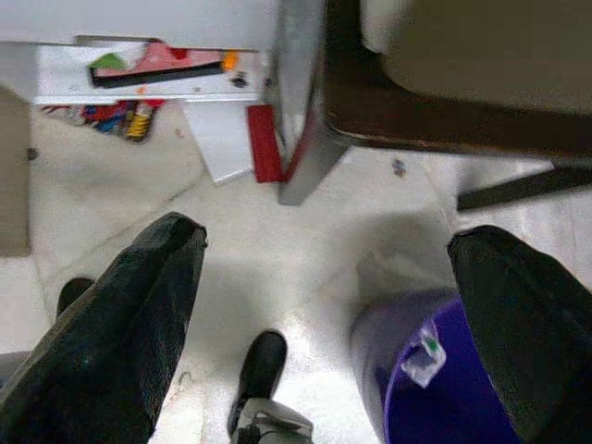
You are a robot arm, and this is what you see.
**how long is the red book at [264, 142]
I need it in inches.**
5.5

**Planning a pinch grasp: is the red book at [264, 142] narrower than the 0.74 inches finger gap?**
No.

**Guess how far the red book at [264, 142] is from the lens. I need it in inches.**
26.6

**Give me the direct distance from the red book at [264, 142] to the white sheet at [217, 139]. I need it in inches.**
3.3

